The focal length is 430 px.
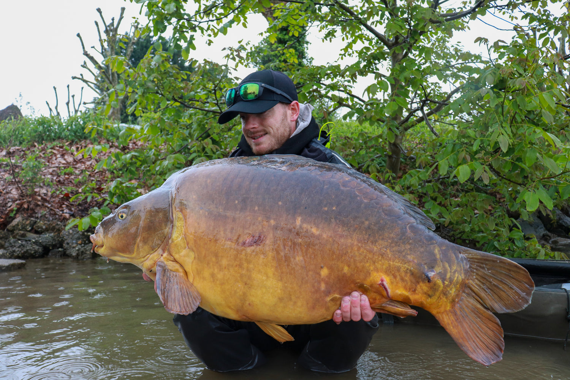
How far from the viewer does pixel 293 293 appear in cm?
167

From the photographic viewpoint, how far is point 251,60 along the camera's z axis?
5.42 metres

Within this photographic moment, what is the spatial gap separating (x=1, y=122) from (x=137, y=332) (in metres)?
11.4

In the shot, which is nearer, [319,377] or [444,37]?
[319,377]

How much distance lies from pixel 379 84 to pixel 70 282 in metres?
3.69

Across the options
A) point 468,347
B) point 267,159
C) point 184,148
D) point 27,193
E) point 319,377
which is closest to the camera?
point 468,347

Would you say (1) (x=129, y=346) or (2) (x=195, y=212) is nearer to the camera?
(2) (x=195, y=212)

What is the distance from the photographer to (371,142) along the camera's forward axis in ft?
14.7

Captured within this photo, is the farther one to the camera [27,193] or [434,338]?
[27,193]

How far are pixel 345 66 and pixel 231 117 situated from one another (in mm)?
1807

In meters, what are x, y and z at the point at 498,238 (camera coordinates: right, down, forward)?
(1.93, 0.43, 3.83)

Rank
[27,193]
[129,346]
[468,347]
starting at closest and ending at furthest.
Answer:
[468,347], [129,346], [27,193]

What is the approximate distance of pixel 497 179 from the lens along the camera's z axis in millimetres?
3523

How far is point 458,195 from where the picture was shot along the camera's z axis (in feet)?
13.8

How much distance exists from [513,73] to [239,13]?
263 centimetres

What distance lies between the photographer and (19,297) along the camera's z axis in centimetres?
390

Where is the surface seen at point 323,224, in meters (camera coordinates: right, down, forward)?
(0.15, 0.13, 1.68)

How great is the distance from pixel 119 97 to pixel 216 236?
2985 millimetres

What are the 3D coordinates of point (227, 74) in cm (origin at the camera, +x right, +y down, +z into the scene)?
(-62, -123, 452)

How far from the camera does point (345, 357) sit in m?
2.32

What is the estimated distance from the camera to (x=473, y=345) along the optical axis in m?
1.59

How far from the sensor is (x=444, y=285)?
5.24 ft

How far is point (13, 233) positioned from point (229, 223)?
19.5 ft
